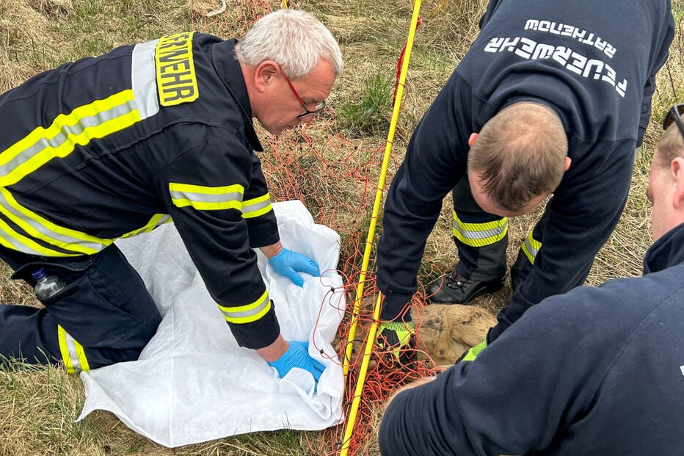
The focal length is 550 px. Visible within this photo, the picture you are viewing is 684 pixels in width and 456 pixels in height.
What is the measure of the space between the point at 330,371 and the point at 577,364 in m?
1.60

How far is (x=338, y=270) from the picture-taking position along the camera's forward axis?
314cm

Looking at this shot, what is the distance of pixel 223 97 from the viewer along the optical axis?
6.72 feet

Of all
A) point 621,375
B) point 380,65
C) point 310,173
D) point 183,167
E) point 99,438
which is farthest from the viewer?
point 380,65

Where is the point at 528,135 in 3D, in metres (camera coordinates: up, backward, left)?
(0.27, -1.64, -0.55)

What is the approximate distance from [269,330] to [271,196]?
1.35 metres

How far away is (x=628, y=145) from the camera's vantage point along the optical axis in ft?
6.22

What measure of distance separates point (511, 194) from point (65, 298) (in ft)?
6.48

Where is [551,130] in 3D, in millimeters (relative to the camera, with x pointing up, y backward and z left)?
(290, -1644, -622)

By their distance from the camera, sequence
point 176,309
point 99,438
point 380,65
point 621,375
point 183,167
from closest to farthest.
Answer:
1. point 621,375
2. point 183,167
3. point 99,438
4. point 176,309
5. point 380,65

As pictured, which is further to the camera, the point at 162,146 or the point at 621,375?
the point at 162,146

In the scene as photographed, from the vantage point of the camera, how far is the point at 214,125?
1981mm

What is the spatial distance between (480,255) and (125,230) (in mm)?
1810

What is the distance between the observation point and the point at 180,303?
283cm

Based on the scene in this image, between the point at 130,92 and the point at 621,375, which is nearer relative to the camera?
the point at 621,375

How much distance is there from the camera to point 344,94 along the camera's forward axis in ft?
13.9

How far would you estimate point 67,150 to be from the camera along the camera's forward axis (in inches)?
82.3

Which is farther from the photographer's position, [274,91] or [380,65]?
[380,65]

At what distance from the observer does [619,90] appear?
187 centimetres

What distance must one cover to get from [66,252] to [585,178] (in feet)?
6.83

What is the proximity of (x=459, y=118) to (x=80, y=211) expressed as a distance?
4.98ft

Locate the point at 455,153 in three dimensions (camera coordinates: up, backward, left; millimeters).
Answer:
(271, -2009, -411)

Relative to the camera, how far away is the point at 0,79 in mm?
4060
